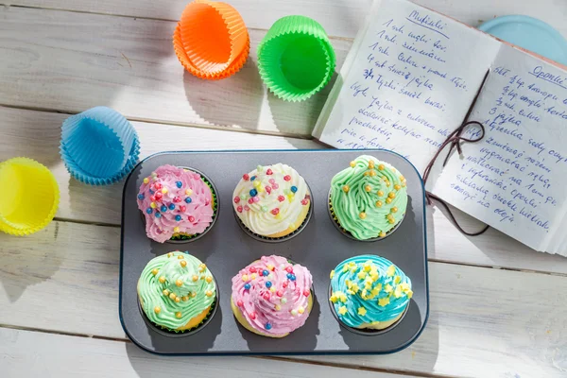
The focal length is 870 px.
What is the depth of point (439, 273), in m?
0.778
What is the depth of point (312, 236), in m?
0.749
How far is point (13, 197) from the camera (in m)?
0.769
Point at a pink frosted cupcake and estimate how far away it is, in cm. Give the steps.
Position in the image: (272, 296)
Endpoints: (232, 311), (312, 281)
Size in pixels = sqrt((312 - 232)^2 + (311 - 281)^2) = 85 px
Real size: about 6.9 cm
Depth = focal length * real size / size in pixels = 870 * 6.9 / 85 = 70.6 cm
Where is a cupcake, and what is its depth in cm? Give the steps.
Position in the image: (369, 292)
Endpoints: (331, 287), (410, 298)
Size in pixels = sqrt((410 - 331)^2 + (298 - 287)^2) = 80 px
Real size: about 6.5 cm
Depth = focal length * real size / size in pixels = 870 * 6.5 / 80 = 70.7 cm
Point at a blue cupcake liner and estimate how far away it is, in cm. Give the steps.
Position in the image: (95, 180)
Endpoints: (67, 169), (135, 164)
Size in pixels = sqrt((135 - 67)^2 + (169 - 164)^2) = 68 px
Real size: about 6.0 cm
Depth = focal length * real size / size in pixels = 870 * 6.0 / 68 = 76.8 cm
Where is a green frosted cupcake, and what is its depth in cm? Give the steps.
Position in the image: (368, 198)
Endpoints: (361, 239), (374, 158)
Size in pixels = sqrt((374 - 361)^2 + (239 - 158)^2) = 82 px
Real size: about 6.8 cm
Depth = focal length * real size / size in pixels = 870 * 6.8 / 82 = 72.1 cm
